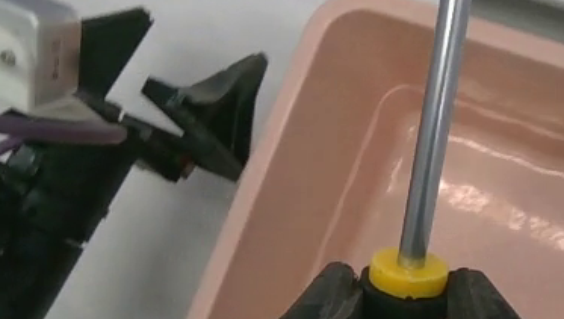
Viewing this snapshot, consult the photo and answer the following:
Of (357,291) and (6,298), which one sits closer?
(357,291)

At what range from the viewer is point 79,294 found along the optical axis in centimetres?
52.3

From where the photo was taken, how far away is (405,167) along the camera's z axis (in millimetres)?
443

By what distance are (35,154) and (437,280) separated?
0.285 metres

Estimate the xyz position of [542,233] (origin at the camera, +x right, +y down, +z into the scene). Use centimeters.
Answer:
(16.8, 4.8, 39.8)

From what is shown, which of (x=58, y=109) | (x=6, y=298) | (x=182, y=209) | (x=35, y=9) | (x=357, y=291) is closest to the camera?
(x=357, y=291)

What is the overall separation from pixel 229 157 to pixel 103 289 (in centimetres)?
18.0

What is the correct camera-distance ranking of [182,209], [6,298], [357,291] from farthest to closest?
1. [182,209]
2. [6,298]
3. [357,291]

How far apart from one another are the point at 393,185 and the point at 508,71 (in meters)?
0.143

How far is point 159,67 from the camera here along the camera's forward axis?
1.756 ft

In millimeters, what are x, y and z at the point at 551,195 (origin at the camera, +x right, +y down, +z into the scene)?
(175, 23, 400)

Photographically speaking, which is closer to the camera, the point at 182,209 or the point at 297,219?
the point at 297,219

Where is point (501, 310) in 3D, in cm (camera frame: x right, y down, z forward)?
(3.6, 2.5, 10.2)

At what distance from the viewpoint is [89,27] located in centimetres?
42.9

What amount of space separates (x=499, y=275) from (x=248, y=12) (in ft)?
0.891

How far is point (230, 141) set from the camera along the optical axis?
0.415 metres

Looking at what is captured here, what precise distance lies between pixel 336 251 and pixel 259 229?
0.102 meters

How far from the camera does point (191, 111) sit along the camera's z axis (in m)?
0.373

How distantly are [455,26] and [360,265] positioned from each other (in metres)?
0.316

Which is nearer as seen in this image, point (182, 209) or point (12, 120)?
point (12, 120)

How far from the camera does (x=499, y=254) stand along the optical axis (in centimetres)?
40.6

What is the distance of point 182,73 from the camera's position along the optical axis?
1.728 ft

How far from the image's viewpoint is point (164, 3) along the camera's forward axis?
1.787ft
